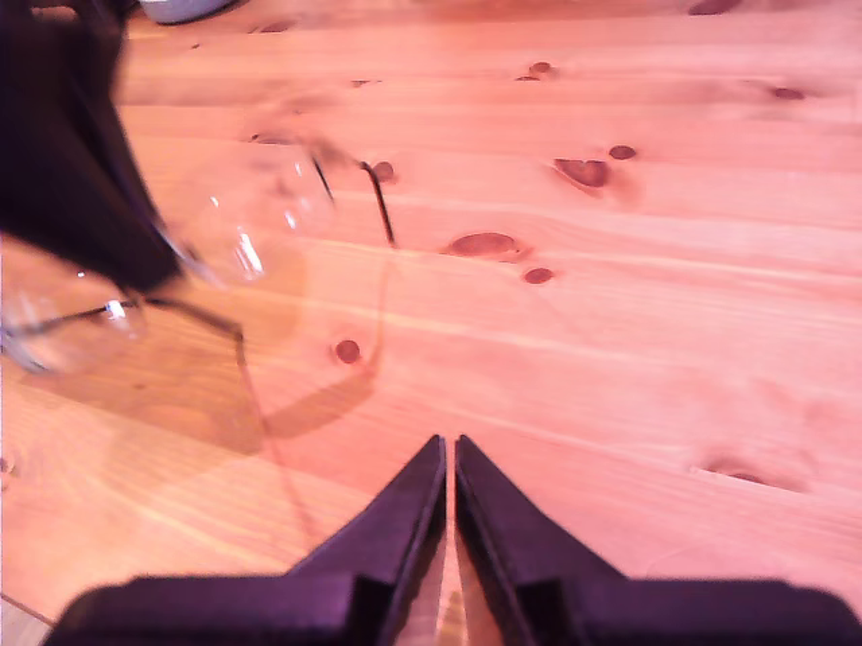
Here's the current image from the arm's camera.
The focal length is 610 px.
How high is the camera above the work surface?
0.217 m

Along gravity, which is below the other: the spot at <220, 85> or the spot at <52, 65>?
the spot at <220, 85>

